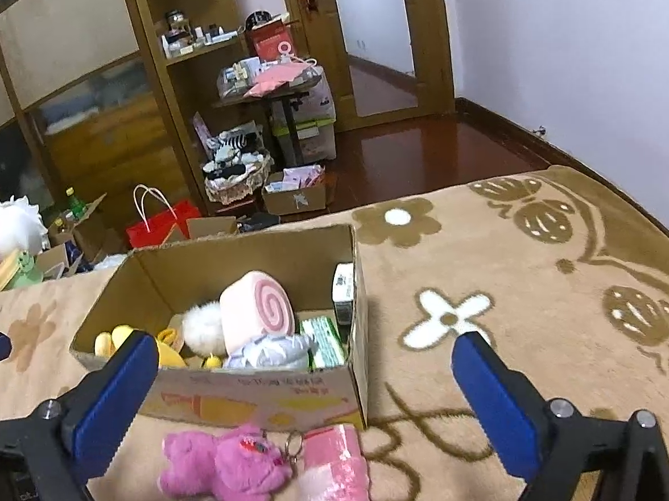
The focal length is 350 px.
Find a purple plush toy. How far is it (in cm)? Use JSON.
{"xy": [236, 467], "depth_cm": 20.7}
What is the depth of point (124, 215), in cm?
152.0
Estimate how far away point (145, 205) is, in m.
1.49
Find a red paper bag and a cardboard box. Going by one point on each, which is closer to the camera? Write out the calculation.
Red paper bag: pixel (151, 232), depth ≈ 94.2 cm
Cardboard box: pixel (308, 198), depth ≈ 132.4 cm
Comparison: 94.2 < 132.4
Answer: red paper bag
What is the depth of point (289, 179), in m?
1.37
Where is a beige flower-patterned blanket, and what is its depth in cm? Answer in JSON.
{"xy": [577, 291], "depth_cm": 28.6}
